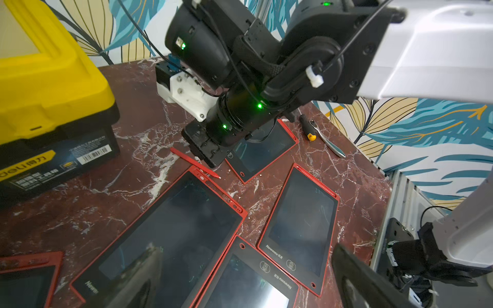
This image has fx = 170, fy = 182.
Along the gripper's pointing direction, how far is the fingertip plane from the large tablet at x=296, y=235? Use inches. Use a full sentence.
In the gripper's forward direction, the gap from the tips to the large tablet at x=296, y=235 measures 7.2 inches.
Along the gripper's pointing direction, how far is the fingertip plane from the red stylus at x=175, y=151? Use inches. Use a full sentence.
In the gripper's forward direction, the gap from the tips to the red stylus at x=175, y=151 measures 10.0 inches.
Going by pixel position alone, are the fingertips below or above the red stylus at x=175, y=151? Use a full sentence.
In the photo, the fingertips are below the red stylus at x=175, y=151.
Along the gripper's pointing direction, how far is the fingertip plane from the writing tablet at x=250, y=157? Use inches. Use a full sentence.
In the gripper's forward direction, the gap from the tips to the writing tablet at x=250, y=157 measures 11.8 inches.
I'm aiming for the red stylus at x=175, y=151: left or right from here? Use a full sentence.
Aligning the TCP with the red stylus at x=175, y=151 requires a shift to the left.
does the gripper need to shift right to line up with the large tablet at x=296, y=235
Yep.
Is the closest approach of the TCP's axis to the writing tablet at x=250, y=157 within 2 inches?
Nope.
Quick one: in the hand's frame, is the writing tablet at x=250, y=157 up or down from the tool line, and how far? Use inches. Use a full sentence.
For the arm to point straight at the writing tablet at x=250, y=157, its up/down shift in the gripper's own frame is 4.2 inches down.
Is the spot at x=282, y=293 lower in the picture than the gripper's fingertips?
Yep.
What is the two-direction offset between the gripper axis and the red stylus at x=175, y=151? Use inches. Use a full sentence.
To line the gripper up with the red stylus at x=175, y=151 in its own frame, it should move 5.7 inches left and 2.7 inches down.
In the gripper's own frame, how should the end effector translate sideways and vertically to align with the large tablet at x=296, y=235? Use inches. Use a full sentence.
The alignment correction needed for the large tablet at x=296, y=235 in the end effector's frame is 4.1 inches right and 8.4 inches down.
